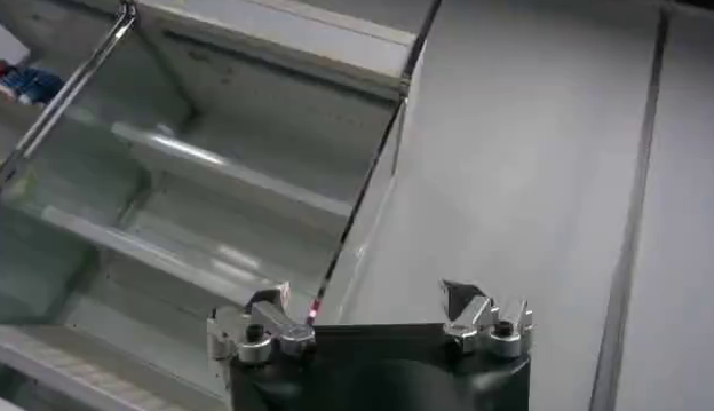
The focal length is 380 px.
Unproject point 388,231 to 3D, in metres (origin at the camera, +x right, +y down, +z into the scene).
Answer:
(0.135, 0.113, 1.633)

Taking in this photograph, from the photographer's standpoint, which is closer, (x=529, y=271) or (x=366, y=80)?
(x=366, y=80)

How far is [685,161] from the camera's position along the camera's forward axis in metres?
1.723

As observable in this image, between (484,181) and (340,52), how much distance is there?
941 millimetres

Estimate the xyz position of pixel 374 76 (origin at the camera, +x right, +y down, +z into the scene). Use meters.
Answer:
(0.051, -0.371, 1.096)

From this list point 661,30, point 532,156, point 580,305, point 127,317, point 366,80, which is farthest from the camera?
point 661,30

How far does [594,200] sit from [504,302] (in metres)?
0.636

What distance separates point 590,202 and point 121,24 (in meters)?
1.942

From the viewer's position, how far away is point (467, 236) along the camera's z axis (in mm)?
1634

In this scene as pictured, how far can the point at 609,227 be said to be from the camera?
5.366 feet

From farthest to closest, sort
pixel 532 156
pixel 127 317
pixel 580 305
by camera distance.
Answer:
1. pixel 532 156
2. pixel 580 305
3. pixel 127 317

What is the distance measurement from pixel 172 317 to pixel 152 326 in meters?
0.074

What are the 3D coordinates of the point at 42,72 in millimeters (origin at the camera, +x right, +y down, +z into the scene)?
(-1156, -488, 1393)

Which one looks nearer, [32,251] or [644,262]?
[32,251]

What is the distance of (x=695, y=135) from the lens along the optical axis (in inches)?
69.35

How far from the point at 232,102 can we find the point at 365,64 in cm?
71.5

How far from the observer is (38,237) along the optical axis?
1.196m

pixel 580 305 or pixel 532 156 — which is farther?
pixel 532 156

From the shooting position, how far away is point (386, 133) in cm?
103.8

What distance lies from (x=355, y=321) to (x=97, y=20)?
1543 millimetres

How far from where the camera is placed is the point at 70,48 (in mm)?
1768

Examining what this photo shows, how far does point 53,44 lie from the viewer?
5.863 ft

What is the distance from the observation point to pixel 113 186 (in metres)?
1.409
